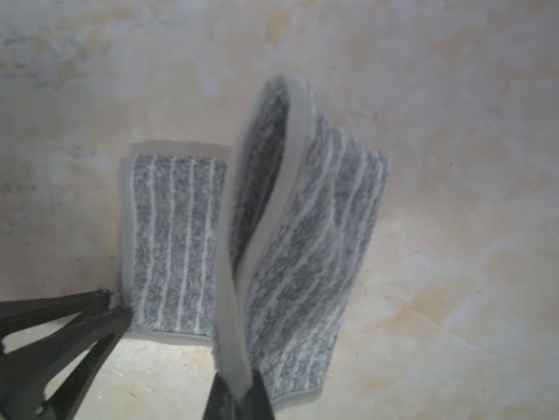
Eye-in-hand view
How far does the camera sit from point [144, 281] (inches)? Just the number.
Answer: 6.5
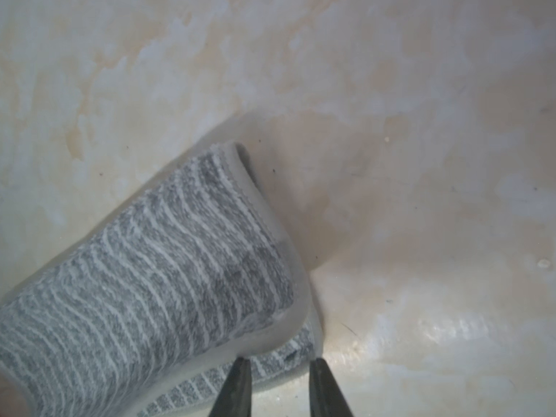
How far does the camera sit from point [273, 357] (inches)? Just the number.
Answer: 5.2
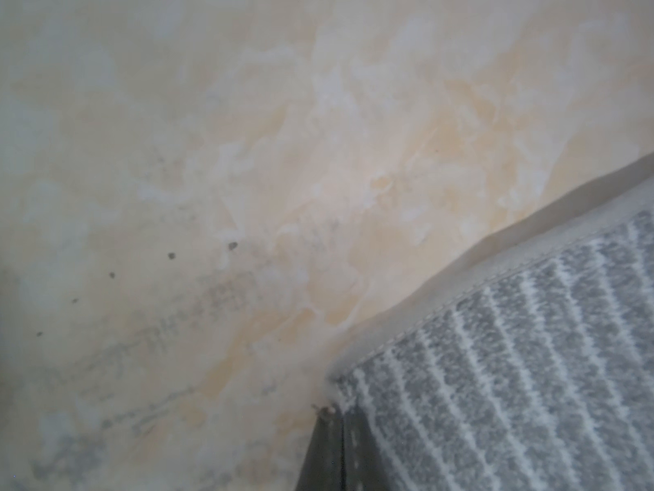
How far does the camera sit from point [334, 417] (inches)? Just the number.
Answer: 3.3
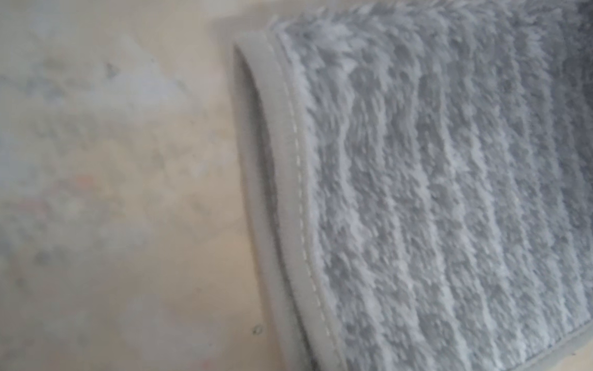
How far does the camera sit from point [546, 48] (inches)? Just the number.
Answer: 4.7
